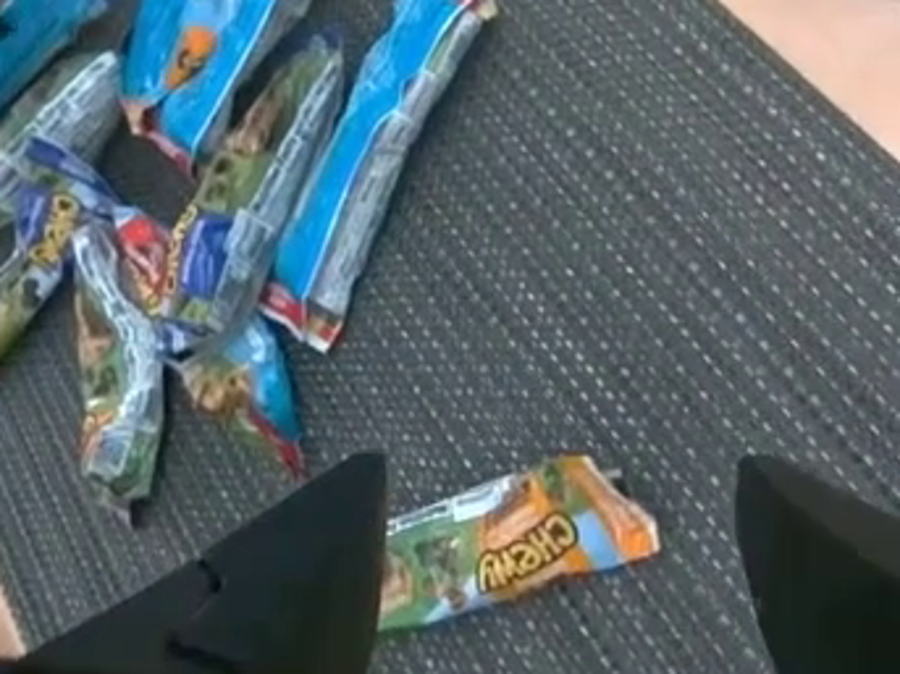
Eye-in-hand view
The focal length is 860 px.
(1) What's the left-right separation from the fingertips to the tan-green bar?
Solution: Left 0.004 m.
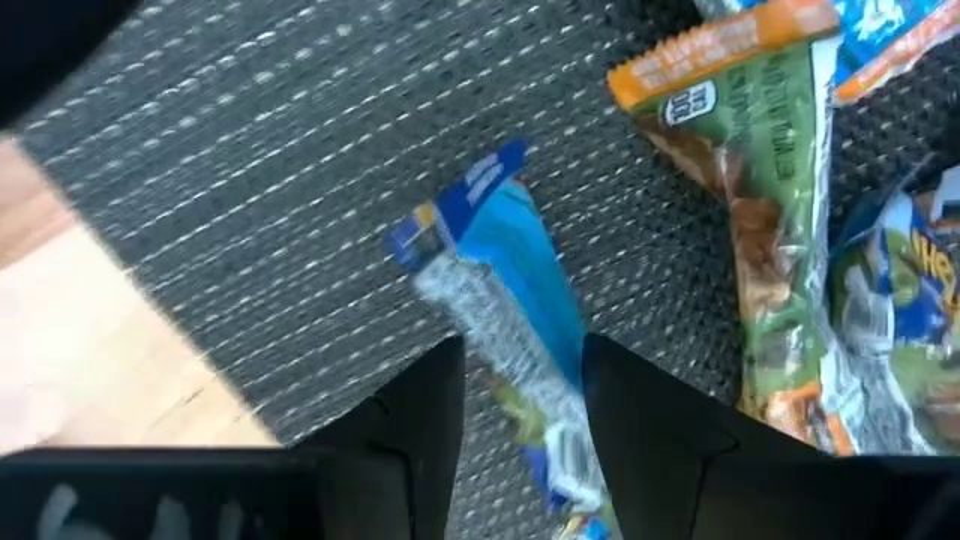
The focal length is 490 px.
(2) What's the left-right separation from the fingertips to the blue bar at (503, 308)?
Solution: Left 0.006 m.
